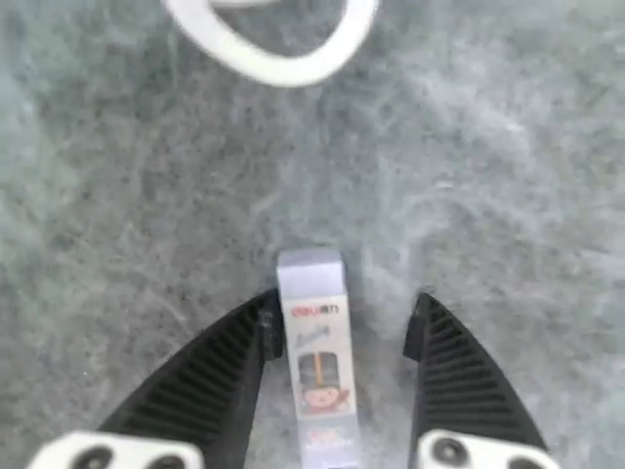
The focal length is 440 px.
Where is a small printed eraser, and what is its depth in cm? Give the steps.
Pixel: (312, 332)
Edges: (289, 363), (352, 355)
Size in pixels = √((352 − 289)² + (363 − 355)²) = 64 px
Physical size ≈ 1.6 cm
Depth = focal length × physical size / size in pixels = 440 × 1.6 / 64 = 11.0 cm
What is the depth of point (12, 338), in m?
0.125
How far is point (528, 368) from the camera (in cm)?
13.1
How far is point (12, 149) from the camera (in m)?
0.114
